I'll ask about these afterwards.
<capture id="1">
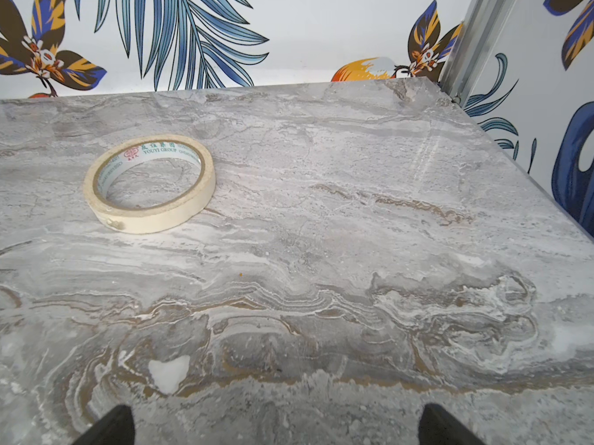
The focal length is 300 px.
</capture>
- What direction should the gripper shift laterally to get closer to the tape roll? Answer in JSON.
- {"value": "left"}
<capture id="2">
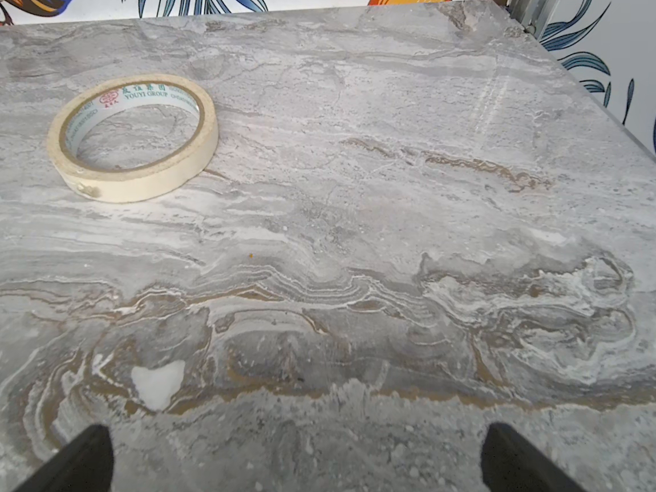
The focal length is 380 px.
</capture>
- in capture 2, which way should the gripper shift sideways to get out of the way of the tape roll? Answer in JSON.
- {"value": "right"}
